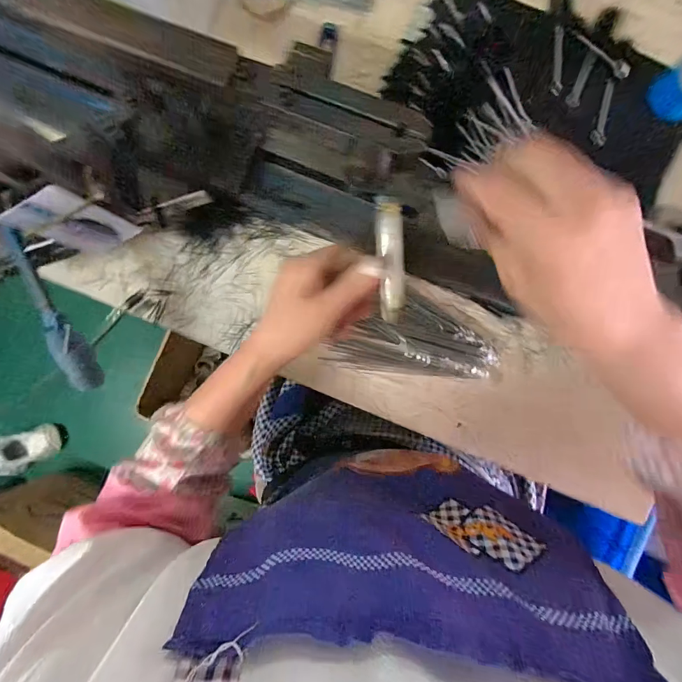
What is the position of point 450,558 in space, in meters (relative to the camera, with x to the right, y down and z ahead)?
(0.064, 0.127, 0.215)

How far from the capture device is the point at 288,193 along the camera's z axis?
38.7 cm

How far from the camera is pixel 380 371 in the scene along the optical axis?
0.41 metres

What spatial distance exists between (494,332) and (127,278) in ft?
1.37

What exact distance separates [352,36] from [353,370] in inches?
14.70

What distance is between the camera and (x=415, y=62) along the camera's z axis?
40.1cm

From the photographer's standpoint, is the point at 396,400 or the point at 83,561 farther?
the point at 396,400

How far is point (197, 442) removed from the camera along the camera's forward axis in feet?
0.98

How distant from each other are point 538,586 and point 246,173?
1.355 feet

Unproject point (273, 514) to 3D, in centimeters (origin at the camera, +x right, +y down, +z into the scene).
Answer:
(-4.5, 11.6, 24.5)

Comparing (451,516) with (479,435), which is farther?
(479,435)

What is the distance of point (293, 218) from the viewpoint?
400 millimetres

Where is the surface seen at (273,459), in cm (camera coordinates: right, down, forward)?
(-8.7, 15.3, 47.0)

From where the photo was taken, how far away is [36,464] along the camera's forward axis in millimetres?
1078

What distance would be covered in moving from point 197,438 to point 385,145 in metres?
0.27

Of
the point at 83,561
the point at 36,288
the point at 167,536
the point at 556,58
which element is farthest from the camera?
the point at 556,58

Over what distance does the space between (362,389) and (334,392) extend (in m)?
0.03

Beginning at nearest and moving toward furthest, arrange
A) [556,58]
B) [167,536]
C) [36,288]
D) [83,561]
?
[83,561] → [167,536] → [36,288] → [556,58]

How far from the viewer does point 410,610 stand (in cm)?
17.9

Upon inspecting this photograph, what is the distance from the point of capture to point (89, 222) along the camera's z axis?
30.3cm

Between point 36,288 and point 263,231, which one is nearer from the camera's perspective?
point 36,288

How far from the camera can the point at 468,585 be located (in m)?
0.20

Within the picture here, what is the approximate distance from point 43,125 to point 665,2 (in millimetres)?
670
